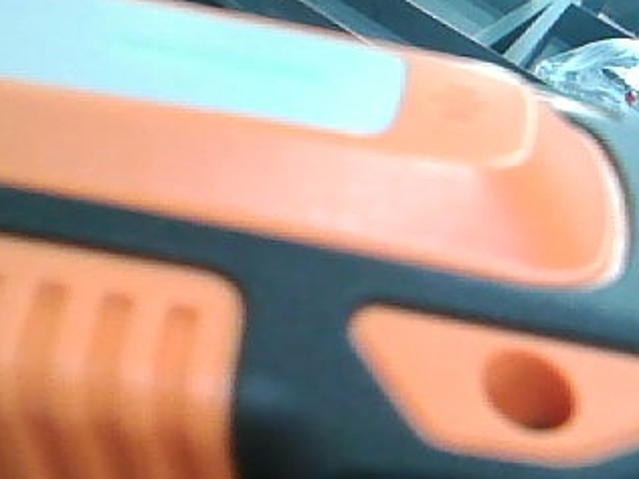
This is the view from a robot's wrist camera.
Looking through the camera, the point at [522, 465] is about 2 inches away.
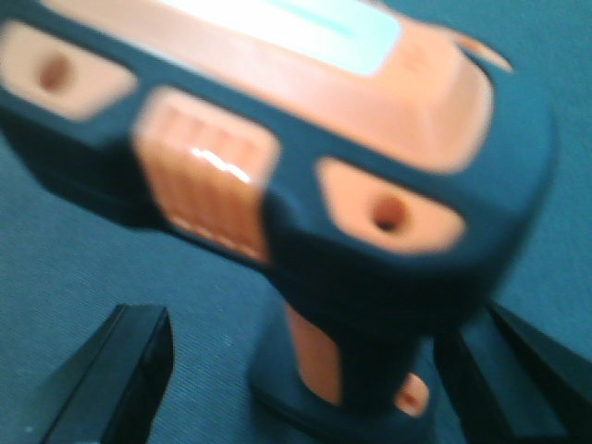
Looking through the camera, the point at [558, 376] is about 3 inches away.
